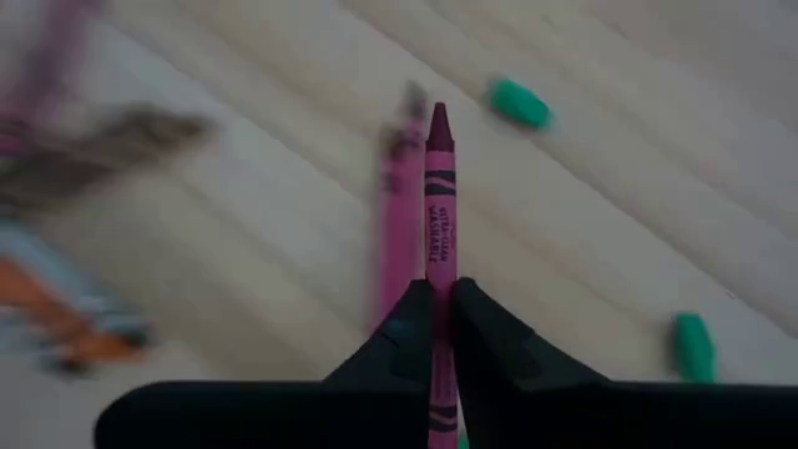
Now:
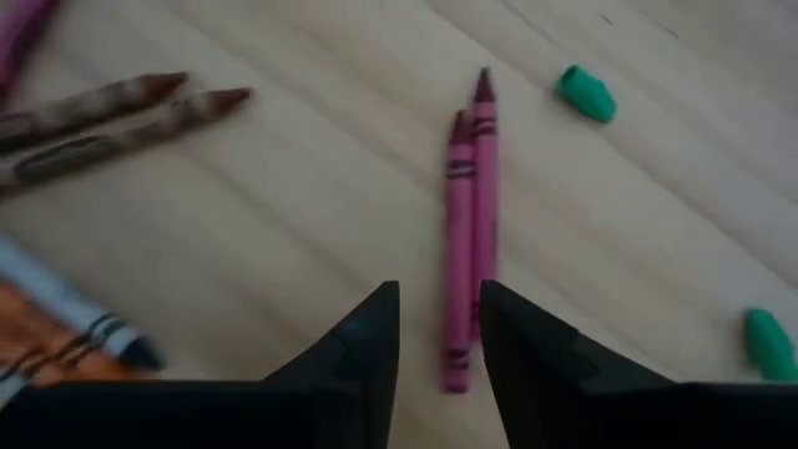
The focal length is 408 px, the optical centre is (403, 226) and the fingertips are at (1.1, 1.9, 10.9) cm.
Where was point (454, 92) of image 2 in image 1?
[387, 106]
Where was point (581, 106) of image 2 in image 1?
[513, 117]
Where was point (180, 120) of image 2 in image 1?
[157, 146]
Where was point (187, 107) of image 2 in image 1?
[160, 137]
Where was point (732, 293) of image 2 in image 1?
[663, 296]
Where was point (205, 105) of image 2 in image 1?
[173, 135]
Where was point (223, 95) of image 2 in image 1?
[186, 126]
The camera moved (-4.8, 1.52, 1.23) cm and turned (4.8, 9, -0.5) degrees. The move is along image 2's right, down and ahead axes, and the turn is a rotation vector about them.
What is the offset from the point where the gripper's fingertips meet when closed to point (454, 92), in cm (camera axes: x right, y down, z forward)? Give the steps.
Match in image 1: (387, 106)
Lens distortion: small
Without the rotation = (387, 106) rotated by (-4.8, -9, 0.5) degrees = (324, 140)
Disparity in x = 324 − 454 = -130 px
Pixels from centre = 324 − 403 = -79 px
Depth = (focal length × move right − pixels from centre × move ahead) / disparity = (408 × (-4.8) − (-79) × 1.23) / (-130) = (-1958.4 − (-97.17)) / (-130) = -1861.23 / (-130) = 14.3 cm
Right of the camera = (x − centre x) × depth / focal length = (454 − 403) × 14.3 / 408 = 1.8 cm
Down from the camera = (y − centre y) × depth / focal length = (92 − 226) × 14.3 / 408 = -4.7 cm
From the fingertips = (right, down, depth) − fingertips = (1.8, -4.7, 14.3) − (1.1, 1.9, 10.9) = (0.7, -6.6, 3.4) cm
Between the fingers? no
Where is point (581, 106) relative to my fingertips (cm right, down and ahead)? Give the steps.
Match in image 1: (513, 117)
Lens distortion: small
Without the rotation = (513, 117) rotated by (-4.8, -9, 0.5) degrees = (446, 156)
Disparity in x = 446 − 581 = -135 px
Pixels from centre = 446 − 403 = 43 px
Depth = (focal length × move right − pixels from centre × move ahead) / disparity = (408 × (-4.8) − 43 × 1.23) / (-135) = (-1958.4 − 52.89) / (-135) = -2011.29 / (-135) = 14.9 cm
Right of the camera = (x − centre x) × depth / focal length = (581 − 403) × 14.9 / 408 = 6.5 cm
Down from the camera = (y − centre y) × depth / focal length = (106 − 226) × 14.9 / 408 = -4.4 cm
From the fingertips = (right, down, depth) − fingertips = (6.5, -4.4, 14.9) − (1.1, 1.9, 10.9) = (5.4, -6.3, 4.0) cm
Between the fingers? no
